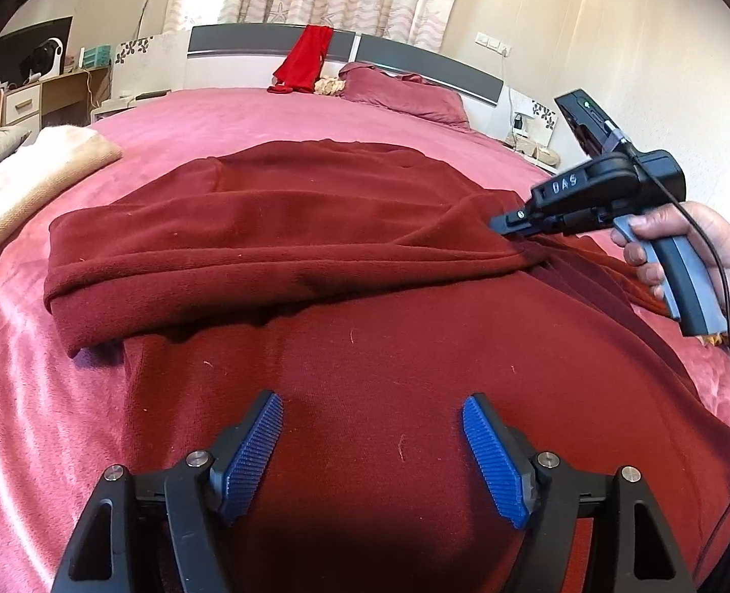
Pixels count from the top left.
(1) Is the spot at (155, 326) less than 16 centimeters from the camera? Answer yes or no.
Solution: yes
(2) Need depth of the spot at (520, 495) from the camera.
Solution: about 5.7 centimeters
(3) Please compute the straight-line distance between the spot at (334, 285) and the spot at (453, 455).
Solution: about 9.1 centimeters
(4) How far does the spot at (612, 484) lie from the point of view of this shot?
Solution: about 5.3 centimeters
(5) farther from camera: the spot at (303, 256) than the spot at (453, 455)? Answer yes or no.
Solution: yes
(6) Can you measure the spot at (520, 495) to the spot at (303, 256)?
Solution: about 13.0 centimeters
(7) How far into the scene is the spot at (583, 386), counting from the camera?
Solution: about 13.2 centimeters
